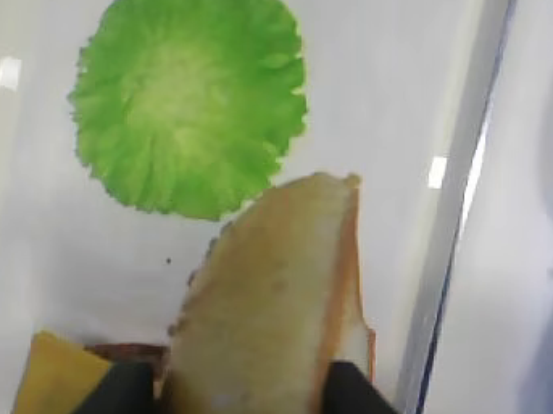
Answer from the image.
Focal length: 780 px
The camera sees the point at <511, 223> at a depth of 307 mm.
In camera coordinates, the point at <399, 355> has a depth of 315 mm.
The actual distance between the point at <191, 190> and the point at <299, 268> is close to 241 mm.
